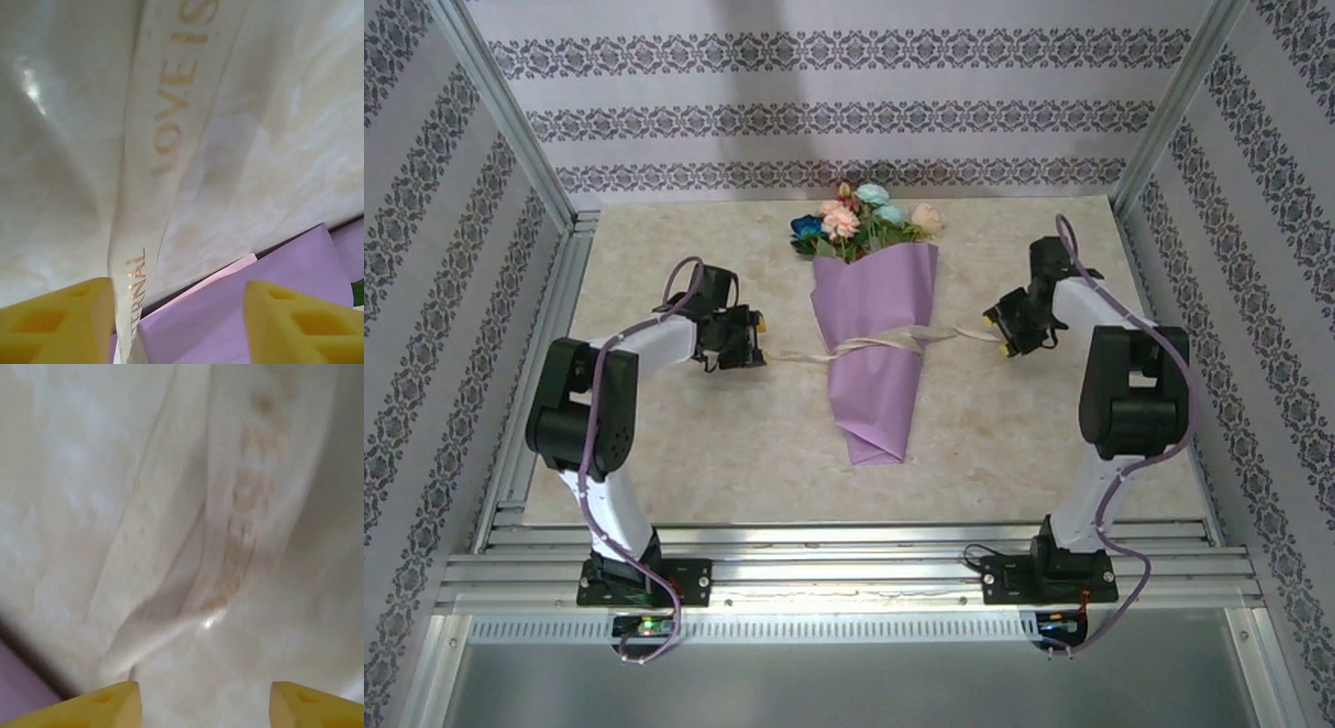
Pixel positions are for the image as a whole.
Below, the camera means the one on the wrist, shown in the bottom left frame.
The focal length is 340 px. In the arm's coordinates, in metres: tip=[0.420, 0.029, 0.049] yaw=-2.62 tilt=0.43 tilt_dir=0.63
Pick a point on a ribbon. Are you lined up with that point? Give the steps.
Ribbon: pixel (237, 534)
Going straight down, the gripper lands at: (247, 622)
Error right in the picture ≈ -0.005 m
Error up in the picture ≈ 0.034 m
Picture right, in the arm's axes = (cos(yaw), sin(yaw)) = (cos(-2.62), sin(-2.62)) = (-0.867, -0.498)
Picture up, in the arm's axes = (-sin(yaw), cos(yaw)) = (0.498, -0.867)
Move = error right × picture right + error up × picture up = -0.005 × (-0.867, -0.498) + 0.034 × (0.498, -0.867) = (0.021, -0.027) m
New position = tip + move = (0.420, 0.029) + (0.021, -0.027) = (0.441, 0.002) m
Length of the move = √(0.021² + (-0.027)²) = 0.034 m
Lined up (within 0.02 m)? 0.034 ≥ 0.02, so no
